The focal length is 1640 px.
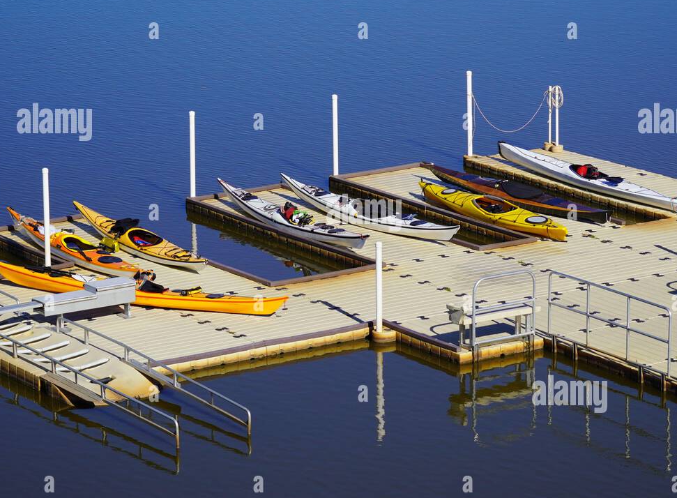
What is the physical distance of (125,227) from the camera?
55.2m

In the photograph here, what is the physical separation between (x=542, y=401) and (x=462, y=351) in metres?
2.89

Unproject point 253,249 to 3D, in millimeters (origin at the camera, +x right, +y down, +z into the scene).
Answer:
(-2942, 12, 56959)

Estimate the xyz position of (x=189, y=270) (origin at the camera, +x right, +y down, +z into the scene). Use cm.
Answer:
(-476, 68, 5261)

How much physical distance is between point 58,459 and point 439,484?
9258 mm

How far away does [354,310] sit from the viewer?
48.6 m

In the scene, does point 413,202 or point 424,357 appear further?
point 413,202

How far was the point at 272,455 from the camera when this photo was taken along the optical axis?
39.8 m

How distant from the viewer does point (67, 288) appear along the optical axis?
5036 centimetres

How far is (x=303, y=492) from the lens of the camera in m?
37.9

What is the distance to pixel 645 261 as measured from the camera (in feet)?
172

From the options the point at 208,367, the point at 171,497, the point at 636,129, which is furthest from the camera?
the point at 636,129

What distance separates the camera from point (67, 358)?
44.0 metres

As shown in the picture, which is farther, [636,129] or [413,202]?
[636,129]

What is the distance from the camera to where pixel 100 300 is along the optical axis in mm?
46581

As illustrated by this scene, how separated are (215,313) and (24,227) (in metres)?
10.8

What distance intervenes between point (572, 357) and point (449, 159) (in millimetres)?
23964

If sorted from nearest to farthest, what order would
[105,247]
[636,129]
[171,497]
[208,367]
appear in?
[171,497] → [208,367] → [105,247] → [636,129]

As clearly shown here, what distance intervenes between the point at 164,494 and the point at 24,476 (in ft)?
12.2

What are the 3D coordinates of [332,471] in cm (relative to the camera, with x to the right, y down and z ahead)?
(-13, 526, 3899)

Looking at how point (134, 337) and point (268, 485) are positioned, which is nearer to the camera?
point (268, 485)

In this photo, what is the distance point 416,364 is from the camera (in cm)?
4585

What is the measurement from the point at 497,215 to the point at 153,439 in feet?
65.7
